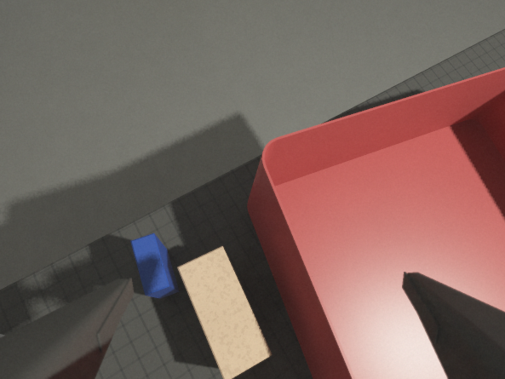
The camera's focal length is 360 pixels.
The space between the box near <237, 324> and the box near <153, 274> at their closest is 0.7 centimeters.
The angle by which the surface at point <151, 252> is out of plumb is 90 degrees.
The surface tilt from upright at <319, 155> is 0 degrees.
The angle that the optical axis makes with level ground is 71 degrees.
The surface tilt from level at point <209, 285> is 0 degrees.
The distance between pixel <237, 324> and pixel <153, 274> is 6.2 centimeters.
